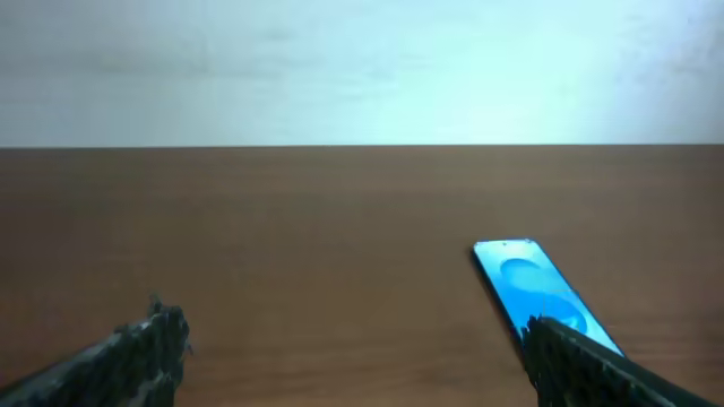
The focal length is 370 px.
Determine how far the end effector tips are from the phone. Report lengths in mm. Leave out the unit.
299
